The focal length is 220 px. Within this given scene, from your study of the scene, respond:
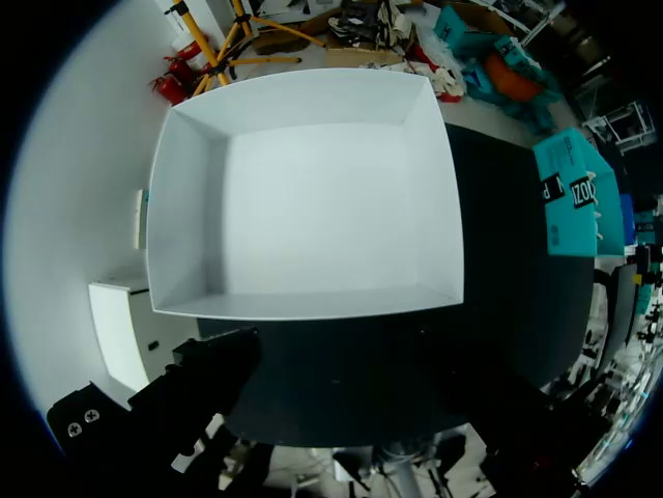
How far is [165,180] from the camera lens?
22.8 cm

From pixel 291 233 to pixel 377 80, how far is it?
266mm

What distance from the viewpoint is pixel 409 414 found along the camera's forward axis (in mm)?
349

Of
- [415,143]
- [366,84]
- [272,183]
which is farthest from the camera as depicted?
[272,183]

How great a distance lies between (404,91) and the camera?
0.241 meters

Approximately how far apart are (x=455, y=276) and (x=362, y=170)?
0.734ft

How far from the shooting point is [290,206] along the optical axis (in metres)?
0.343

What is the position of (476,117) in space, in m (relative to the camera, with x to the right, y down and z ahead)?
(1.063, -1.045, 1.178)

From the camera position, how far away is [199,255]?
32.8 cm

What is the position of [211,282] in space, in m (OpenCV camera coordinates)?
(-0.224, 0.050, 0.344)

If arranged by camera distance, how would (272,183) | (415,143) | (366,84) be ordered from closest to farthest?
1. (366,84)
2. (415,143)
3. (272,183)

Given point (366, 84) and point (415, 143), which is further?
point (415, 143)

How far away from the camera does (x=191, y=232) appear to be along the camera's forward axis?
11.99 inches

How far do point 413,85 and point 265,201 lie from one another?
0.963 feet

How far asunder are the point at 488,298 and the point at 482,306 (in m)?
0.021

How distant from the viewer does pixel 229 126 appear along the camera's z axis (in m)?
0.305

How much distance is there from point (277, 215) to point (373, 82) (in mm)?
252

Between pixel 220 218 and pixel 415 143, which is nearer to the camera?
pixel 415 143

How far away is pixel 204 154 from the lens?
1.061 feet

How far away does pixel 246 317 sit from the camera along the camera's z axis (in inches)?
7.99

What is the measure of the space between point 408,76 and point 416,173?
0.506 feet

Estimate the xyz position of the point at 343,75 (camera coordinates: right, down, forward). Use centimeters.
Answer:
(0.8, -23.0, 21.2)

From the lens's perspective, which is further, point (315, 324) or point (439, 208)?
point (315, 324)
